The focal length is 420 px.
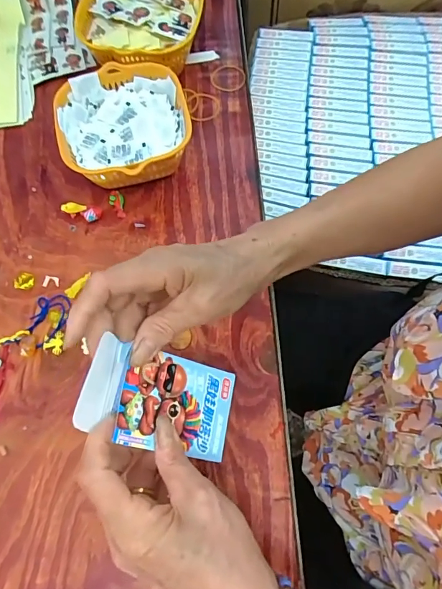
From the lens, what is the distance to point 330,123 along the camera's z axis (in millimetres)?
632

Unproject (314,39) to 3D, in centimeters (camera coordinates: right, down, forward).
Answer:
(15.5, -42.5, 69.2)

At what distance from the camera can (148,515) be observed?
22.7 cm

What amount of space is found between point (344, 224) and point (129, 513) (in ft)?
0.778

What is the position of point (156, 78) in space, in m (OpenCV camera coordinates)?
(-0.072, -0.244, 0.470)

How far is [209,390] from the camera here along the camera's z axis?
31.2 centimetres

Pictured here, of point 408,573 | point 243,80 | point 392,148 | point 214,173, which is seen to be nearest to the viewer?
point 408,573

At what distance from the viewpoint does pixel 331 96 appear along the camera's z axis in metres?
0.654

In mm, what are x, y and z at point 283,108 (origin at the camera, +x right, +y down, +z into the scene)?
(97, -290, 649)

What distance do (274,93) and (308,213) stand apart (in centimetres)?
42.8

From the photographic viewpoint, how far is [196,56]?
554mm

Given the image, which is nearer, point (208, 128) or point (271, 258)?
point (271, 258)

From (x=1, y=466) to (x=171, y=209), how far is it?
0.990ft

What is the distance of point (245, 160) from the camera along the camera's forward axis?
488 mm

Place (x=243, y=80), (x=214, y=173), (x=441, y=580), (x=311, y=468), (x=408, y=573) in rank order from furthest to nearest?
(x=243, y=80)
(x=214, y=173)
(x=311, y=468)
(x=408, y=573)
(x=441, y=580)

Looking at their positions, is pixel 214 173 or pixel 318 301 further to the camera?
pixel 318 301

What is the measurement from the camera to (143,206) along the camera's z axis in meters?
0.468

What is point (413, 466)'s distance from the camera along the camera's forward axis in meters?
0.267

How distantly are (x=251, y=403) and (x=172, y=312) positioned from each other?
0.153m

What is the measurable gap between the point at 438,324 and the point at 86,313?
219mm

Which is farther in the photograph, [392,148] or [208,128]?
[392,148]

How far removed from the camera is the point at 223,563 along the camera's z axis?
0.223 meters

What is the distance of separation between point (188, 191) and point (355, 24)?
49.3 cm
